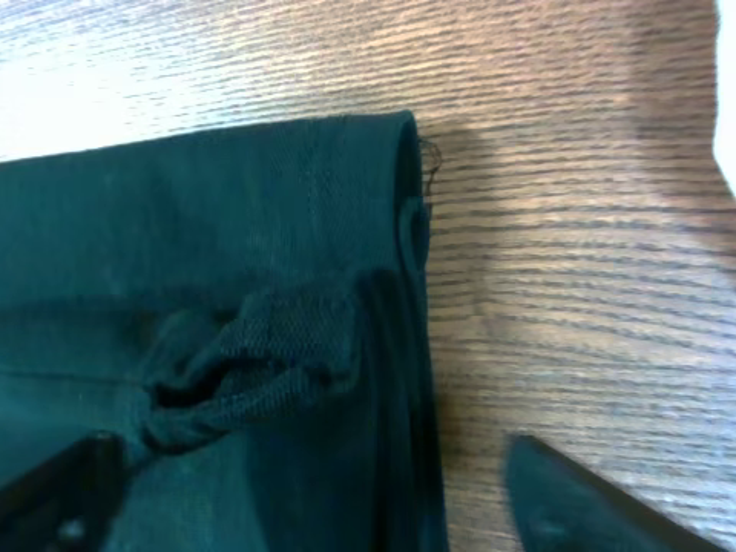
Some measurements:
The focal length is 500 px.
What horizontal-and-vertical displacement aligns the gripper with the black fabric at column 157, row 292? -> 43 mm to the left, 10 mm up
How far must the end effector move forward until its tips are level with the black fabric at column 157, row 292? -> 50 mm
